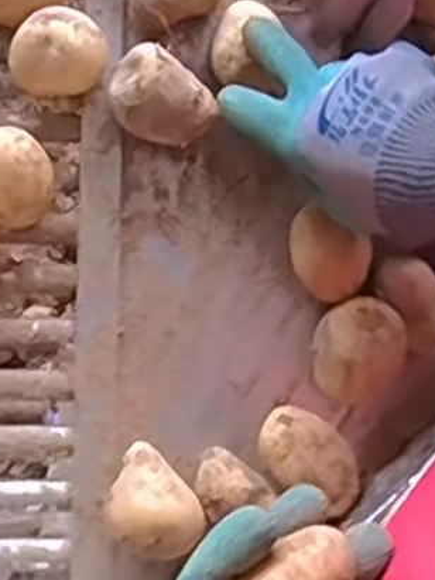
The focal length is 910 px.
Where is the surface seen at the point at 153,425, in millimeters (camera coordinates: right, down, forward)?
(-38, 77, 542)

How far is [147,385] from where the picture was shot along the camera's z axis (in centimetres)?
54.2

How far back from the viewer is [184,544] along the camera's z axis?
1.626ft

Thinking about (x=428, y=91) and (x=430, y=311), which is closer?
(x=428, y=91)

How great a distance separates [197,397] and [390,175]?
18.9 cm

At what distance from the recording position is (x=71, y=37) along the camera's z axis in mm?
505

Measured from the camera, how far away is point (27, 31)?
504 millimetres

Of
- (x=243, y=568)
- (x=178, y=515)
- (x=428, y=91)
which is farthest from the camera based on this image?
(x=178, y=515)

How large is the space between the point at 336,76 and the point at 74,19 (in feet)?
0.530

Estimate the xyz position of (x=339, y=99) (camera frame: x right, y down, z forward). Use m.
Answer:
(0.060, -0.093, 0.442)

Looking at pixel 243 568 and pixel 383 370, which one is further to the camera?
pixel 383 370

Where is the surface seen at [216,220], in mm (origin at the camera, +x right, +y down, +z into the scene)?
(0, -42, 552)

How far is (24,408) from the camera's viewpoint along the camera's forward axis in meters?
0.532

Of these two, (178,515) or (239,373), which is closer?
(178,515)

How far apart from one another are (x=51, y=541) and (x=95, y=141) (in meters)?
0.230

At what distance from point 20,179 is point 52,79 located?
0.201 ft

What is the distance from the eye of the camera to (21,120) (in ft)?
1.778

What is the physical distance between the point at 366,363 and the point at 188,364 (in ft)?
0.338

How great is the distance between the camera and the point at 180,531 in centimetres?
49.4

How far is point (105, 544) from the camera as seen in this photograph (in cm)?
53.5

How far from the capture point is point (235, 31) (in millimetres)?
524

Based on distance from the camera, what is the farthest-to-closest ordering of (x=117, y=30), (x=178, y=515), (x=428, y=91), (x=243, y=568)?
(x=117, y=30)
(x=178, y=515)
(x=428, y=91)
(x=243, y=568)

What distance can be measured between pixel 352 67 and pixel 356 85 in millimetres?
13
